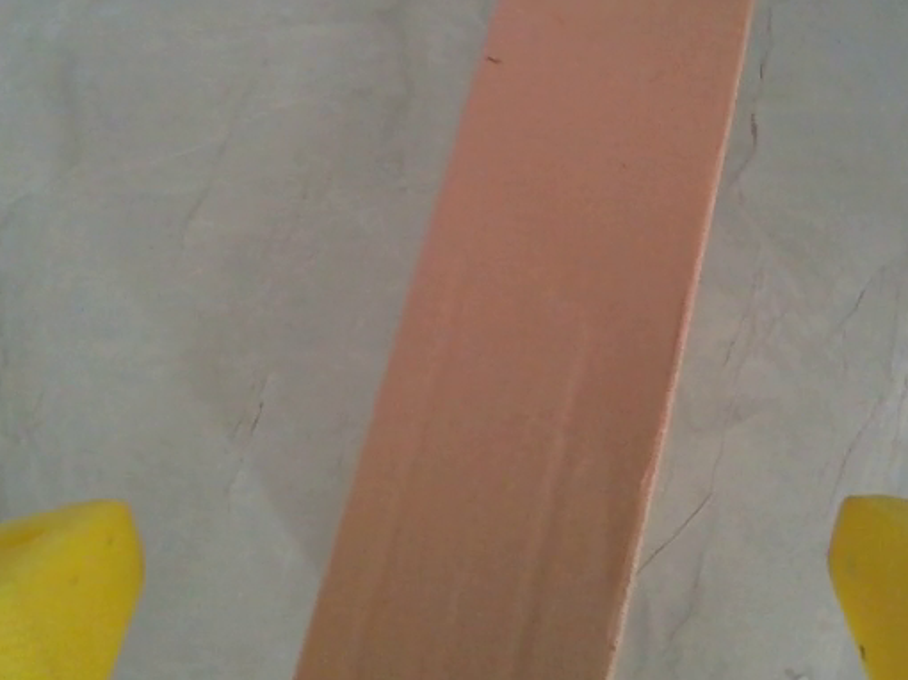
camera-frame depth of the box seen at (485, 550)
97 millimeters

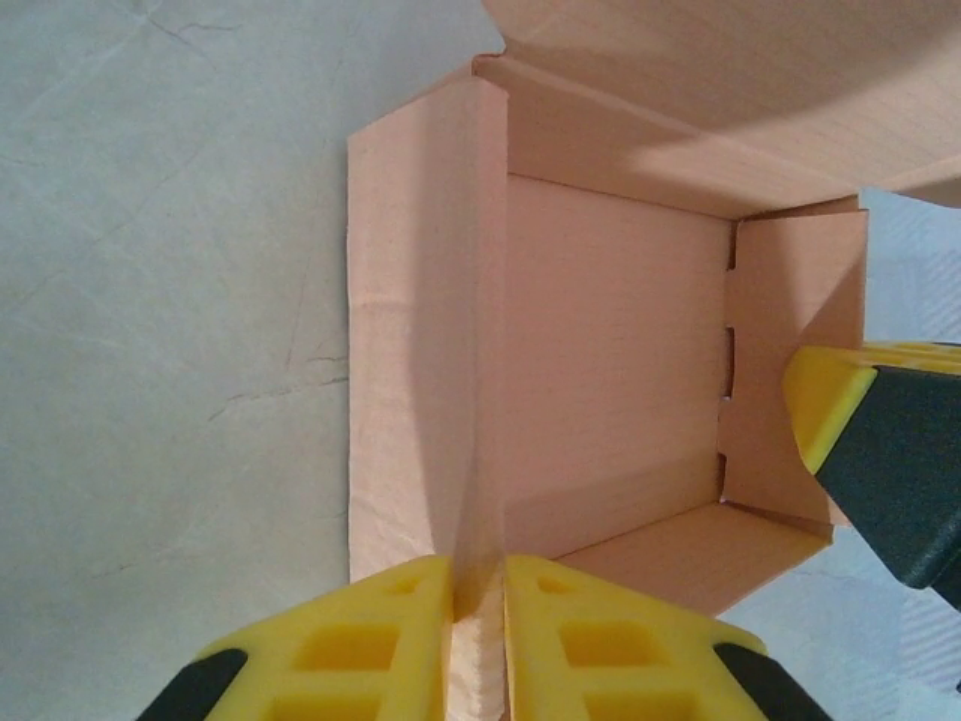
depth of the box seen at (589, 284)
161 millimeters

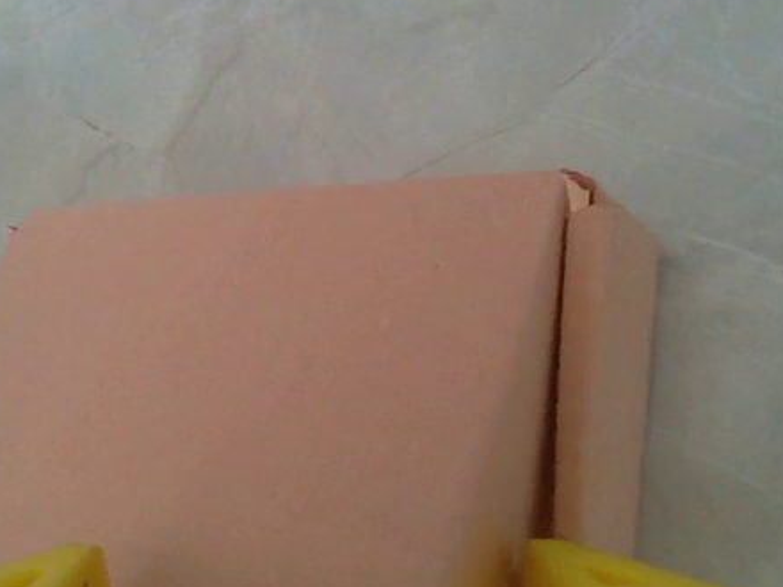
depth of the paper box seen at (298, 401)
103 millimeters

